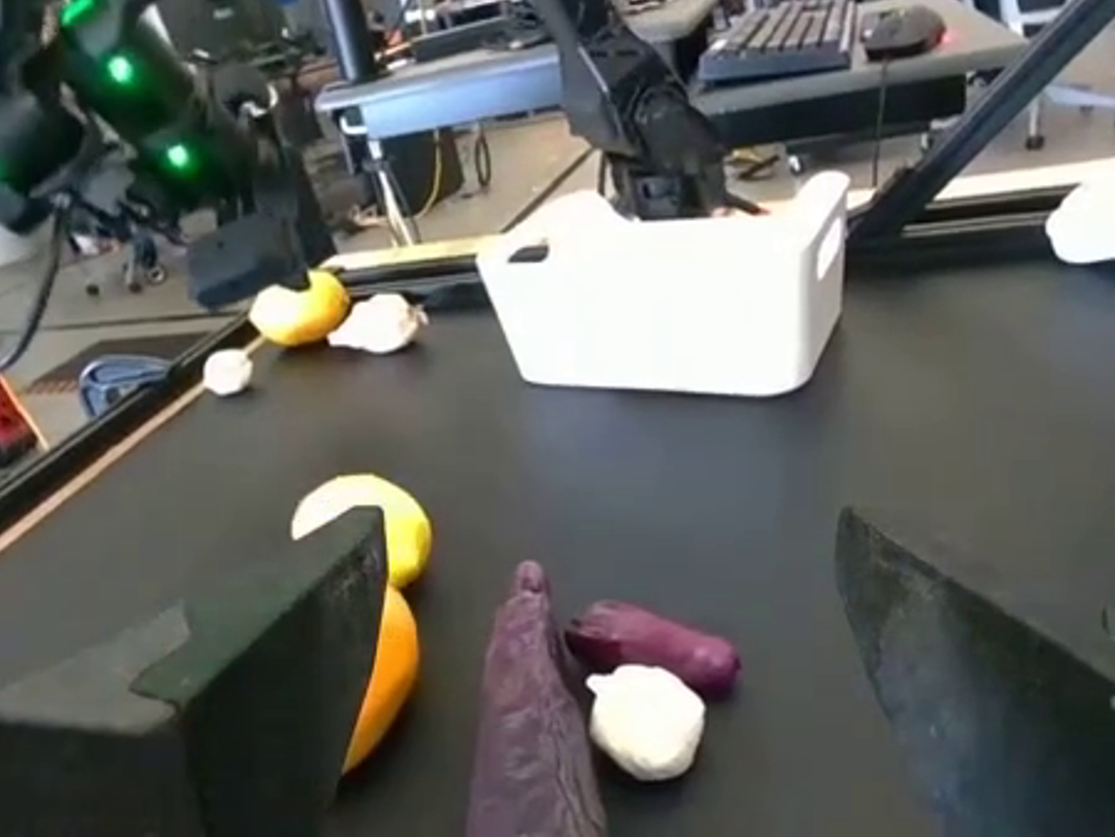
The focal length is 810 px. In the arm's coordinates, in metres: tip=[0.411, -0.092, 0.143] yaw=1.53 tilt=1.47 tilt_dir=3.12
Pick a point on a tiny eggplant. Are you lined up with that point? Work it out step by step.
Tiny eggplant: at (665, 647)
Spot straight below the gripper: below the picture
Offset right in the picture ≈ 0.008 m
Offset up in the picture ≈ 0.113 m
Picture right, in the arm's axes = (cos(yaw), sin(yaw)) = (cos(1.53), sin(1.53)) = (0.041, 0.999)
Picture up, in the arm's axes = (-sin(yaw), cos(yaw)) = (-0.999, 0.041)
Move = offset right · picture right + offset up · picture up = 0.008 · (0.041, 0.999) + 0.113 · (-0.999, 0.041) = (-0.113, 0.013) m
Target = tip + move = (0.411, -0.092) + (-0.113, 0.013) = (0.298, -0.079) m
Distance to move = √((-0.113)² + 0.013²) = 0.114 m
Lined up (within 0.02 m)? 0.114 ≥ 0.02, so no
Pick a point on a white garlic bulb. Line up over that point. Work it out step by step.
White garlic bulb: at (647, 724)
Spot straight below the gripper: below the picture
Offset right in the picture ≈ -0.001 m
Offset up in the picture ≈ 0.082 m
Picture right, in the arm's axes = (cos(yaw), sin(yaw)) = (cos(1.53), sin(1.53)) = (0.041, 0.999)
Picture up, in the arm's axes = (-sin(yaw), cos(yaw)) = (-0.999, 0.041)
Move = offset right · picture right + offset up · picture up = -0.001 · (0.041, 0.999) + 0.082 · (-0.999, 0.041) = (-0.082, 0.002) m
Target = tip + move = (0.411, -0.092) + (-0.082, 0.002) = (0.329, -0.090) m
Distance to move = √((-0.082)² + 0.002²) = 0.082 m
Lined up before moving (within 0.02 m)? 0.082 ≥ 0.02, so no
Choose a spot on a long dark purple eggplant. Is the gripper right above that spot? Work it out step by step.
Long dark purple eggplant: at (536, 739)
Spot straight below the gripper: below the picture
Offset right in the picture ≈ -0.033 m
Offset up in the picture ≈ 0.072 m
Picture right, in the arm's axes = (cos(yaw), sin(yaw)) = (cos(1.53), sin(1.53)) = (0.041, 0.999)
Picture up, in the arm's axes = (-sin(yaw), cos(yaw)) = (-0.999, 0.041)
Move = offset right · picture right + offset up · picture up = -0.033 · (0.041, 0.999) + 0.072 · (-0.999, 0.041) = (-0.073, -0.030) m
Target = tip + move = (0.411, -0.092) + (-0.073, -0.030) = (0.338, -0.122) m
Distance to move = √((-0.073)² + (-0.030)²) = 0.079 m
Lined up (within 0.02 m)? 0.079 ≥ 0.02, so no
